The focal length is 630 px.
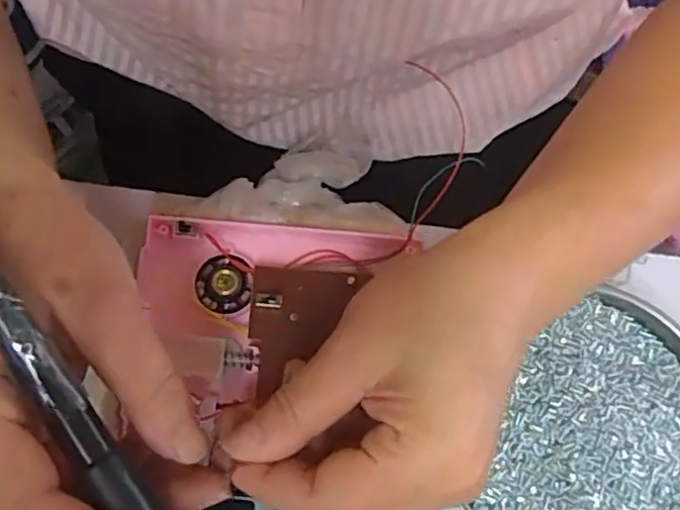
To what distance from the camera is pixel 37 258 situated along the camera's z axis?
189 mm

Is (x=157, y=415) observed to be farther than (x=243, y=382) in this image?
No

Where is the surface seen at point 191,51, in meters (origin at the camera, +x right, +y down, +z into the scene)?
(-0.067, -0.089, 0.288)

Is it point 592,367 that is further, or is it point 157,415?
point 592,367

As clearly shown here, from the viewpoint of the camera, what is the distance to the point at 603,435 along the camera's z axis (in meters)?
0.292

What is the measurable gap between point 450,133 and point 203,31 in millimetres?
163

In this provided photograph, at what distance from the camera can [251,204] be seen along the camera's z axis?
0.310 meters

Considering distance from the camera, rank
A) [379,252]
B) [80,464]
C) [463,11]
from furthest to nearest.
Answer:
[379,252]
[463,11]
[80,464]

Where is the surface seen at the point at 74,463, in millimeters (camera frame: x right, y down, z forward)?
(-79, 62, 177)

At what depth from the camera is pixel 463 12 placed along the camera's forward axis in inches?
10.65

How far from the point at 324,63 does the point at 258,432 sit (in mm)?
169

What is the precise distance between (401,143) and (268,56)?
0.372 ft

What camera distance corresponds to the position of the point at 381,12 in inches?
10.76

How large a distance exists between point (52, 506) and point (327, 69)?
0.713 feet

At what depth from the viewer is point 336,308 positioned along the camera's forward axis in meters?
0.295

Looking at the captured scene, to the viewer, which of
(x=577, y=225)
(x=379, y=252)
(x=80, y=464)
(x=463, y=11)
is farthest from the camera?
(x=379, y=252)

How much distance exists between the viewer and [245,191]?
313 millimetres

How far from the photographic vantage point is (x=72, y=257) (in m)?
0.195

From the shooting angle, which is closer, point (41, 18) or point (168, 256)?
point (168, 256)

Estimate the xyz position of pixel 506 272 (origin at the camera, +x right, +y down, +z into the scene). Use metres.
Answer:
(0.055, 0.007, 0.216)

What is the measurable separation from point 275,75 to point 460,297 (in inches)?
6.03

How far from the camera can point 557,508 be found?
0.293 m

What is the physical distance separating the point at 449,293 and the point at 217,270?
12.6 cm
